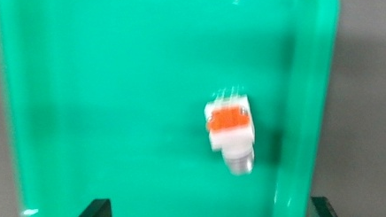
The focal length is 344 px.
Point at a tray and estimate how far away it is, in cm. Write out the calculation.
Pixel: (80, 96)
Endpoints: (6, 109), (318, 133)
Span in the image = √((318 − 6)² + (133 − 109)²) = 313 px
Actual span ≈ 27.0 cm
Depth = focal length × actual span ÷ span in the image = 344 × 27.0 ÷ 313 = 29.7 cm
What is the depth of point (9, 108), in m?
0.295
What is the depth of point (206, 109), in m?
0.297
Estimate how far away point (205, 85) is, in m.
0.308
